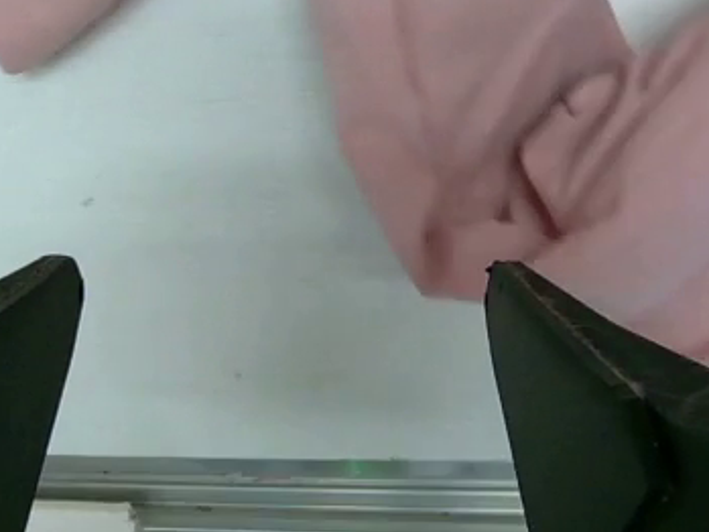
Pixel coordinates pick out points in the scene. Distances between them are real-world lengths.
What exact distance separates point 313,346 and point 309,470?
6.8cm

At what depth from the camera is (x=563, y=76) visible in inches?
11.83

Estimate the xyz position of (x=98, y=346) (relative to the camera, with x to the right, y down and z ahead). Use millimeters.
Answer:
(-121, 38, 374)

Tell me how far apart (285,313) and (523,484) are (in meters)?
0.237

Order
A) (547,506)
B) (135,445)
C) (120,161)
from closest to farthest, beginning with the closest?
(547,506) → (120,161) → (135,445)

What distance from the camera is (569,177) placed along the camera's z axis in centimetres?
30.6

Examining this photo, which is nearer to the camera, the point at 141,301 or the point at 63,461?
the point at 141,301

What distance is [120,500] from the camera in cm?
41.1

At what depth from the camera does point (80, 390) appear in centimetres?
38.5

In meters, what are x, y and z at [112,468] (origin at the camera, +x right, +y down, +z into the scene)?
(-0.121, 0.101, 0.403)

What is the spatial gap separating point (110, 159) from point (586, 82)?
7.73 inches

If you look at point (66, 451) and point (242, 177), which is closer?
point (242, 177)

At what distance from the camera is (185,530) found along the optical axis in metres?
0.414

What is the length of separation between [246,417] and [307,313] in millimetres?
64

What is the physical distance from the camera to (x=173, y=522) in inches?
16.29

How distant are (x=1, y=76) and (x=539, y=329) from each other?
0.285m

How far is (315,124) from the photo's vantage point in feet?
1.054

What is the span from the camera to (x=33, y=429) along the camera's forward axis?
0.128 meters

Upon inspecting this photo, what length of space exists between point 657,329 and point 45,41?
27.3cm

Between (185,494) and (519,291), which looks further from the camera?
(185,494)

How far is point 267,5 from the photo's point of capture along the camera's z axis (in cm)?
30.2

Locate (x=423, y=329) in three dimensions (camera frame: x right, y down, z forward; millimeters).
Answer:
(30, 27, 356)

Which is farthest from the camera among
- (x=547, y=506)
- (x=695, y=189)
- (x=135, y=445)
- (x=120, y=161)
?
(x=135, y=445)
